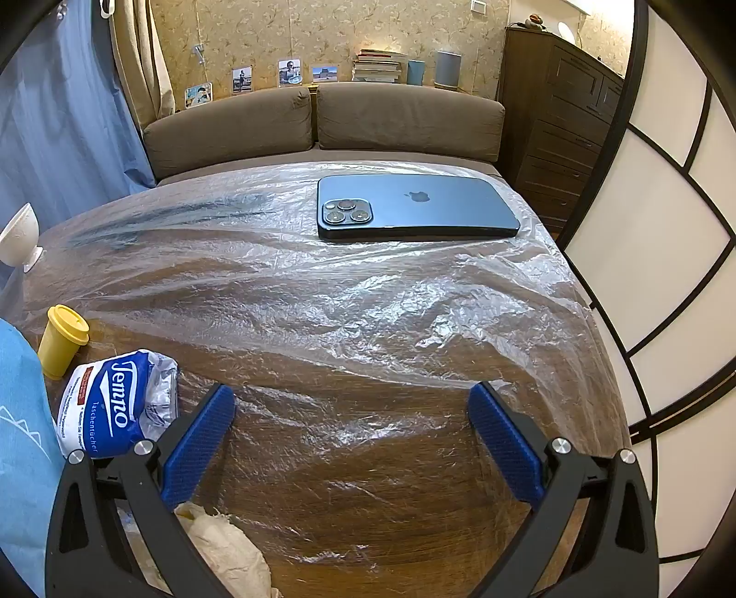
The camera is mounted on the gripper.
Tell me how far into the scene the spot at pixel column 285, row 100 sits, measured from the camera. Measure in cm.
approx. 98.7 cm
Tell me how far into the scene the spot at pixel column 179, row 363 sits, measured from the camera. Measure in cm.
approx. 11.8 cm
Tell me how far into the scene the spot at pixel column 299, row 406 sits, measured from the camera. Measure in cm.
approx. 11.2 cm
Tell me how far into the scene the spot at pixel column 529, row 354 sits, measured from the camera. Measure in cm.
approx. 12.5 cm
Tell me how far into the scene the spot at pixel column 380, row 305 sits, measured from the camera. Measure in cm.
approx. 13.8 cm
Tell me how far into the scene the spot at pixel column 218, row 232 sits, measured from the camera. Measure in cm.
approx. 17.6 cm
